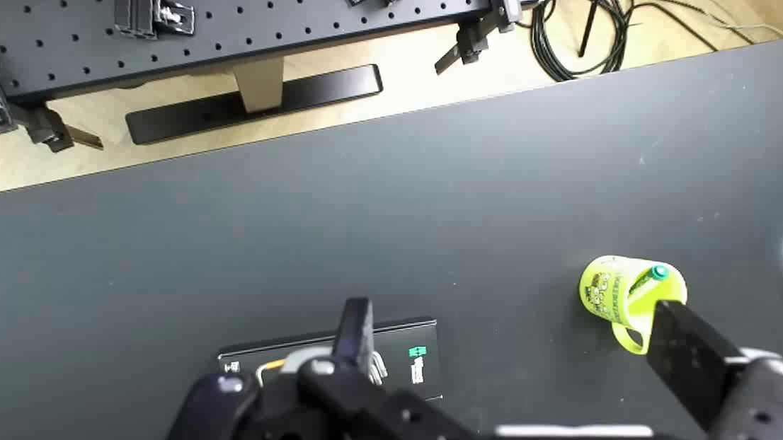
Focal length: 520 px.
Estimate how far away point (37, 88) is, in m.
0.52
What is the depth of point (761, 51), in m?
0.73
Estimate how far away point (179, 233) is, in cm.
56.0
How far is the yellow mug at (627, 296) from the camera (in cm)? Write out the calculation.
Actual size ≈ 9.4 cm
Edges: (608, 320), (655, 261)
Apparent size = √((655 - 608)² + (320 - 261)²) = 75 px
Depth = focal length × actual size / apparent size = 520 × 9.4 / 75 = 65.2 cm
